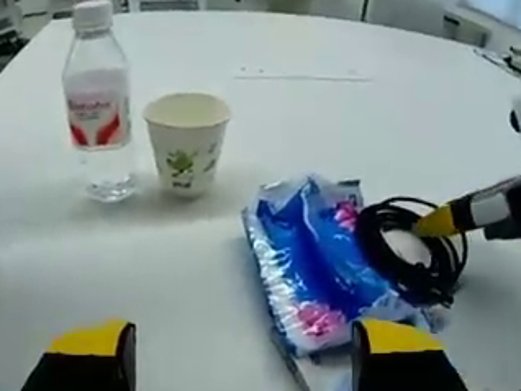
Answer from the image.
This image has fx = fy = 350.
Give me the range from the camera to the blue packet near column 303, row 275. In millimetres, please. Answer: 235
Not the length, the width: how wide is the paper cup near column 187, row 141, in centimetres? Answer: 6.0
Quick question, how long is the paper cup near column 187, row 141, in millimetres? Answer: 96
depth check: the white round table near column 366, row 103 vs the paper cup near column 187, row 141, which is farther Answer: white round table
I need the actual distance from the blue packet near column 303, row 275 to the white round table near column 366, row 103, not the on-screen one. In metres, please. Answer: 0.406
